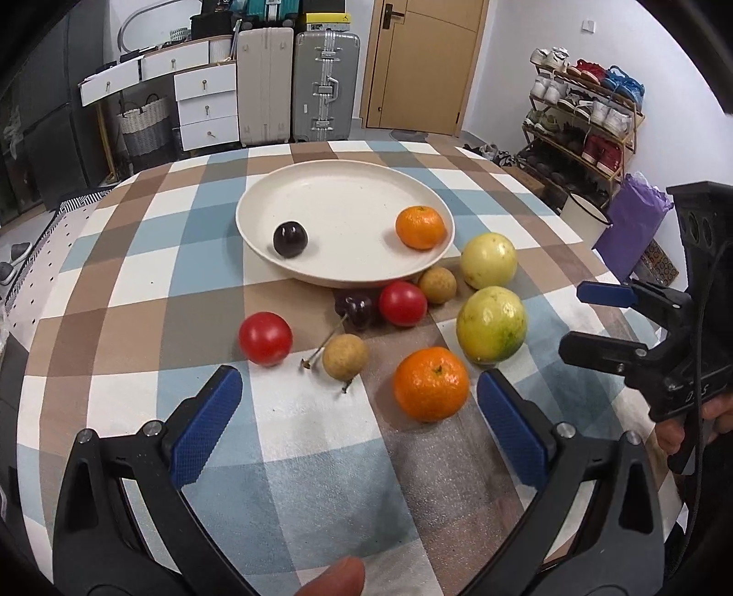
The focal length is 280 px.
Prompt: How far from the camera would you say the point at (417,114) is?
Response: About 2316 mm from the camera.

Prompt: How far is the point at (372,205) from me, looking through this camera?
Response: That's 298 mm.

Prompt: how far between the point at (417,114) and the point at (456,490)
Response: That's roughly 2874 mm.

